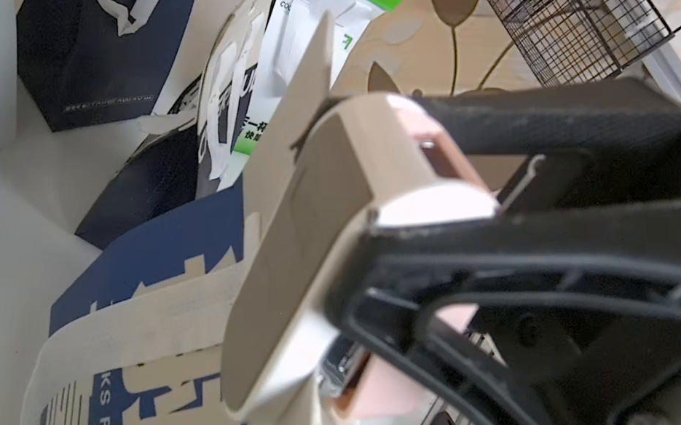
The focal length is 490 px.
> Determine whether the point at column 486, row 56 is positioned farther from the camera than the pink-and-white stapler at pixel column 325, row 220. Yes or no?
yes
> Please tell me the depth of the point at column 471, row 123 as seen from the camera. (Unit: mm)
about 101 millimetres
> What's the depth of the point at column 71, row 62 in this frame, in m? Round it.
about 0.41 metres
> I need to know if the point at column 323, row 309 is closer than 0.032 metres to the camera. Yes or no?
no
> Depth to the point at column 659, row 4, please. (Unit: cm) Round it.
about 63 centimetres
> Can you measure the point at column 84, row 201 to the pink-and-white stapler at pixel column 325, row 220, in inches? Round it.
about 17 inches
